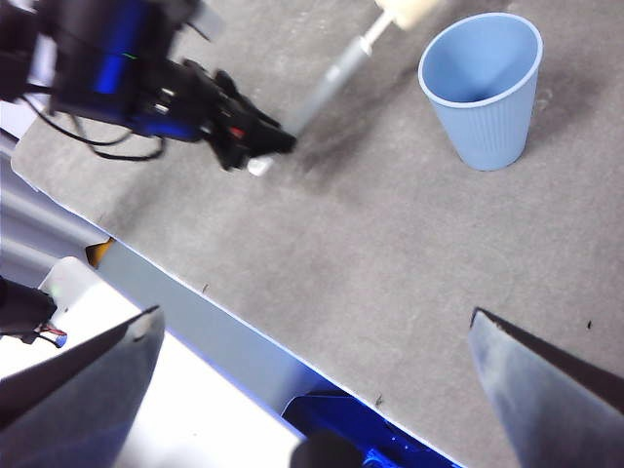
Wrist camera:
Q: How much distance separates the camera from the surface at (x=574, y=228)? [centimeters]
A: Around 33.4 cm.
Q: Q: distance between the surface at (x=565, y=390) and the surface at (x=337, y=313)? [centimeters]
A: It comes to 30.1 cm.
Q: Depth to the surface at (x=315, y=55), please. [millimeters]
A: Somewhere near 531 mm.
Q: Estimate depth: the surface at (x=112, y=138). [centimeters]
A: It's roughly 64.2 cm from the lens.
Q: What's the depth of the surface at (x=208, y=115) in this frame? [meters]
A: It's 0.360 m away.
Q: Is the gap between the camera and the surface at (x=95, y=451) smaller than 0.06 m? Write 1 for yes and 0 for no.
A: 0
